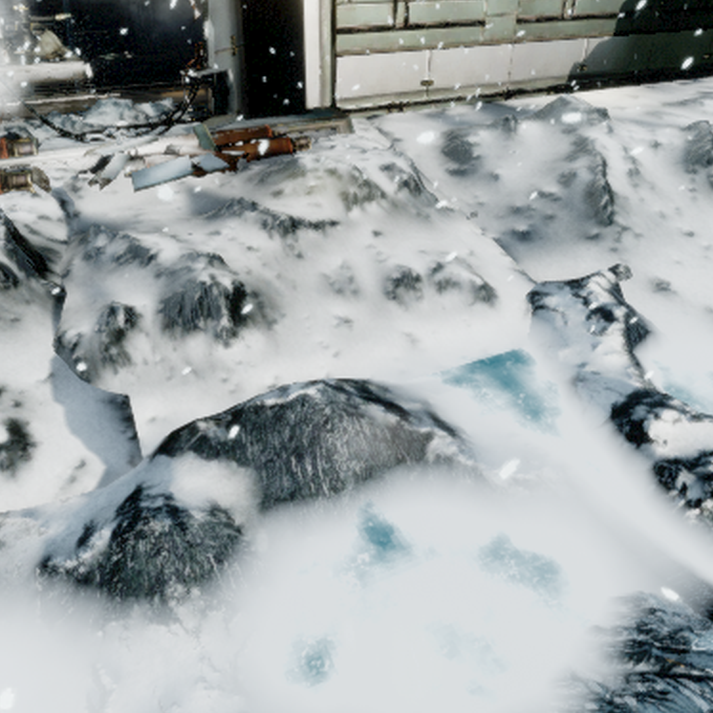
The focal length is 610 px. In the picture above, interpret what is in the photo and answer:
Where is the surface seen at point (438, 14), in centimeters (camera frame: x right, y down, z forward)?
(141, -590, 1000)

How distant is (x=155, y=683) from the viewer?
12.5 ft

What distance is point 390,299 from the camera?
21.7 ft

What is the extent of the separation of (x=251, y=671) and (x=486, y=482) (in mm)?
2200

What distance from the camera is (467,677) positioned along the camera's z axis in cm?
408

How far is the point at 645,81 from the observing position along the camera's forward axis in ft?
41.9

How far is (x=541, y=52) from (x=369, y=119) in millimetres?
3829

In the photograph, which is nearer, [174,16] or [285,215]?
[285,215]

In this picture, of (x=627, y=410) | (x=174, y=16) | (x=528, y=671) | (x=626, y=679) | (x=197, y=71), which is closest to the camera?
(x=626, y=679)

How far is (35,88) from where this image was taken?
43.1ft

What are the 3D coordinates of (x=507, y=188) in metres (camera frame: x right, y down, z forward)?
(2.16, -2.44, 8.62)

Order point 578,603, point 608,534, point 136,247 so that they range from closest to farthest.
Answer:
point 578,603
point 608,534
point 136,247

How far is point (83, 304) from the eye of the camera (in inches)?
235

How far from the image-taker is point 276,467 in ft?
15.8

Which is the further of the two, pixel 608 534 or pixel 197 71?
pixel 197 71

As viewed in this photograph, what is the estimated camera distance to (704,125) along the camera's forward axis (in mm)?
9489

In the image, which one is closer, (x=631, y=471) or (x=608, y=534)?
(x=608, y=534)

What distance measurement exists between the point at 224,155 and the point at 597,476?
6002 mm

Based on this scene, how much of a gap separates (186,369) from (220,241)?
155 cm

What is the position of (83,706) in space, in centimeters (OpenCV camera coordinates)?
(-160, 201, 375)

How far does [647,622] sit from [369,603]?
1.76m

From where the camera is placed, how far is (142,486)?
474 cm

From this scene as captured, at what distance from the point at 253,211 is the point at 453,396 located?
299cm
